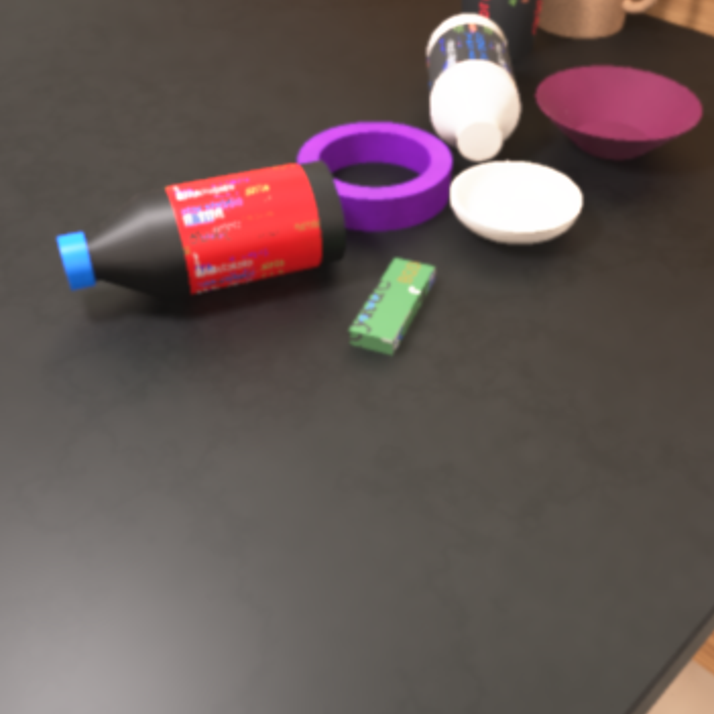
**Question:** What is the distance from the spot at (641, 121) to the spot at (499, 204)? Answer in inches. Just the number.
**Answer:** 6.7

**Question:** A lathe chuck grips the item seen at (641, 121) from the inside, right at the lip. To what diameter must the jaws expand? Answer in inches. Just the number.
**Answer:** 4.6

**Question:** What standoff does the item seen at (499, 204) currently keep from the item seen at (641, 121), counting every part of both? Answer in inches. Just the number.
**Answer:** 1.7

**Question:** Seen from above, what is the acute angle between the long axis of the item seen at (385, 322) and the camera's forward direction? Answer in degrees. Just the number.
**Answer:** 23

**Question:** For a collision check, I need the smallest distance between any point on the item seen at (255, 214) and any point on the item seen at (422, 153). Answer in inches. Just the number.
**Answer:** 0.4

